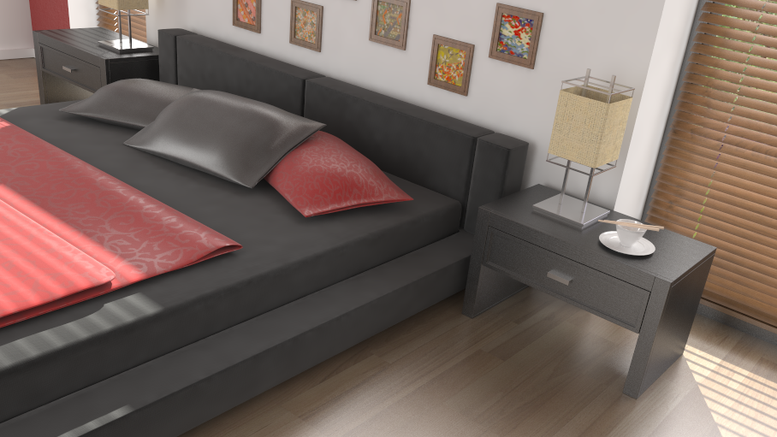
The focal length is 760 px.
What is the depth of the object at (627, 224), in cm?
239.7
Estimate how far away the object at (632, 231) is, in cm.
242.4
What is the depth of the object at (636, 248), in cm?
243.8
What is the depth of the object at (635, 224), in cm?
240.9
